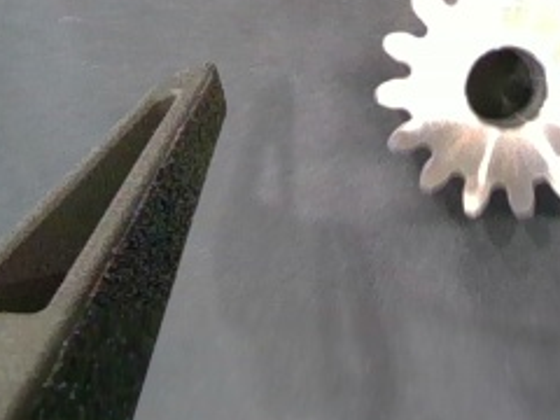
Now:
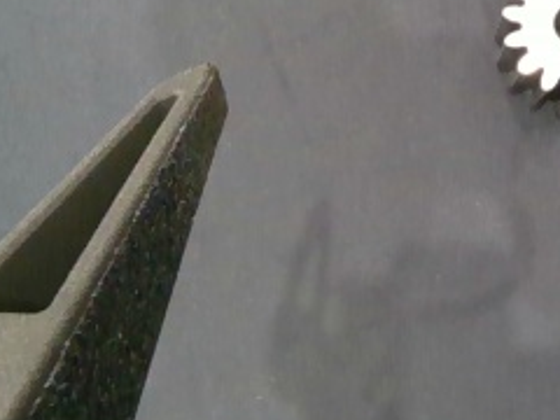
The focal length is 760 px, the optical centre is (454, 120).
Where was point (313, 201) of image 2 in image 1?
[168, 395]
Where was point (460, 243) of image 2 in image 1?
[397, 411]
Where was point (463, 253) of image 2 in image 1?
out of view
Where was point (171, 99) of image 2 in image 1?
on the gripper
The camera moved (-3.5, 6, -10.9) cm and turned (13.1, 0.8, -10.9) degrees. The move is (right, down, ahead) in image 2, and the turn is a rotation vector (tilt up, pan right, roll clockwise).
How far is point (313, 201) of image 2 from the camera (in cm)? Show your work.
Same point in image 1: (168, 395)
Lens distortion: small
Corrected for the turn = (168, 395) rotated by (-13.1, -0.8, 10.9) degrees = (53, 544)
Disparity in y = 544 - 201 = 343 px
Pixels from centre = 544 - 120 = 424 px
Depth = (focal length · move down - pixels from centre · move ahead) / disparity = (760 · 6 - 424 · (-10.9)) / 343 = (4560 - (-4621.6)) / 343 = 9181.6 / 343 = 26.8 cm
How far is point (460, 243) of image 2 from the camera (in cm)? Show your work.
Same point in image 1: (397, 411)
Lens distortion: small
Corrected for the turn = (397, 411) rotated by (-13.1, -0.8, 10.9) degrees = (300, 613)
Disparity in y = 613 - 243 = 370 px
Pixels from centre = 613 - 120 = 493 px
Depth = (focal length · move down - pixels from centre · move ahead) / disparity = (760 · 6 - 493 · (-10.9)) / 370 = (4560 - (-5373.7)) / 370 = 9933.7 / 370 = 26.8 cm
